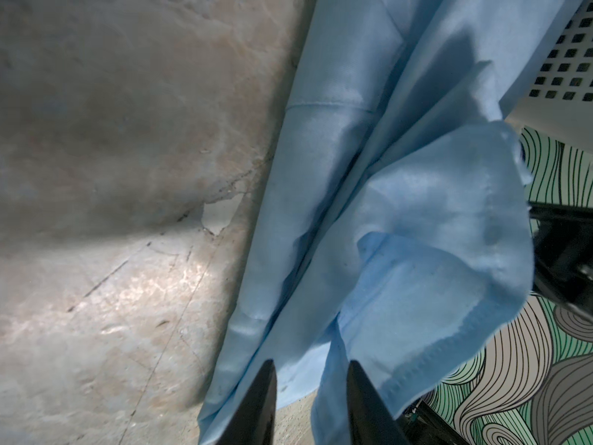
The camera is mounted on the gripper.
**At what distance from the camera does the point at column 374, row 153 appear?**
It's roughly 10.7 centimetres from the lens.

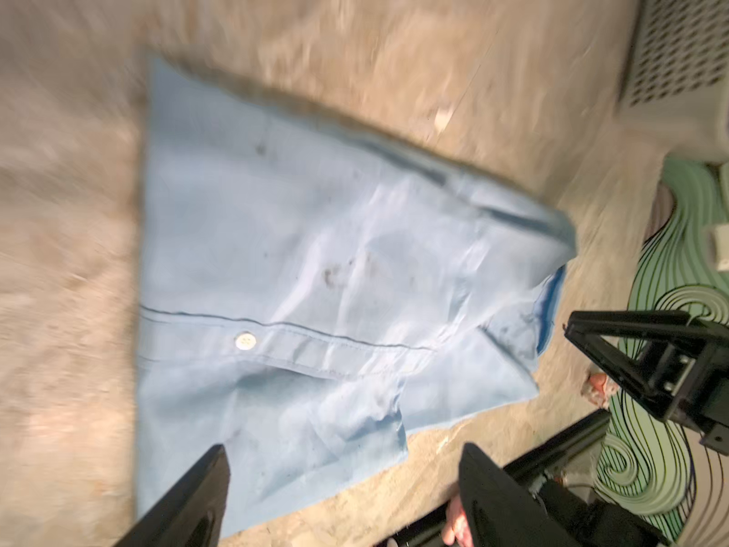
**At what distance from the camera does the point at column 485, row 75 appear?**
It's roughly 29.3 centimetres from the lens.

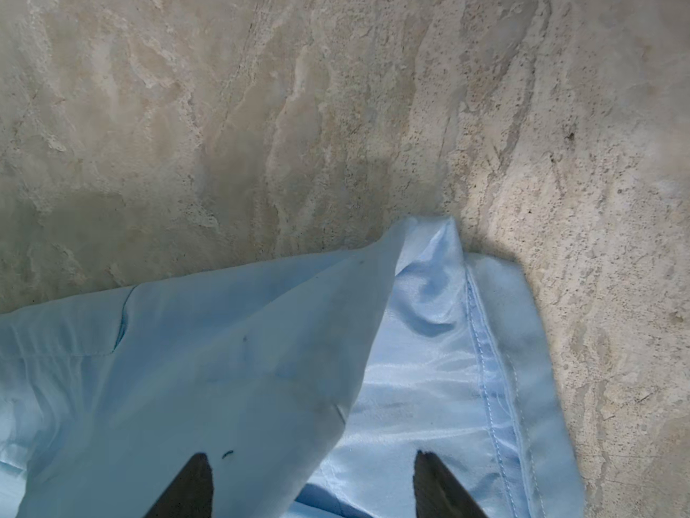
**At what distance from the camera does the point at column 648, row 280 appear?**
It's roughly 18.7 centimetres from the lens.

